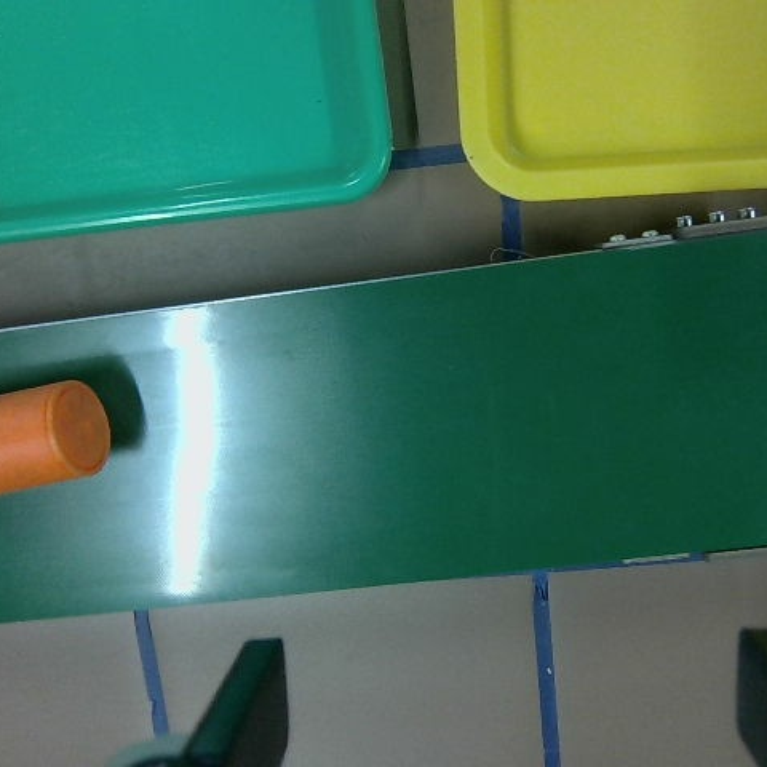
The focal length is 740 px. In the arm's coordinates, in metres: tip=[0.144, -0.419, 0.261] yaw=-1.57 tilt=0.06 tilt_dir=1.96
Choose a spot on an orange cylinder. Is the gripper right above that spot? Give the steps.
Orange cylinder: at (7, 443)
Spot straight below the gripper: (501, 458)
Error right in the picture ~ -0.220 m
Error up in the picture ~ 0.016 m
Picture right, in the arm's axes = (cos(yaw), sin(yaw)) = (cos(-1.57), sin(-1.57)) = (0.001, -1.000)
Picture up, in the arm's axes = (-sin(yaw), cos(yaw)) = (1.000, 0.001)
Move = error right * picture right + error up * picture up = -0.220 * (0.001, -1.000) + 0.016 * (1.000, 0.001) = (0.016, 0.220) m
Target = tip + move = (0.144, -0.419) + (0.016, 0.220) = (0.160, -0.199) m
Distance to move = sqrt(0.016**2 + 0.220**2) = 0.221 m
Lined up (within 0.02 m)? 0.221 >= 0.02, so no
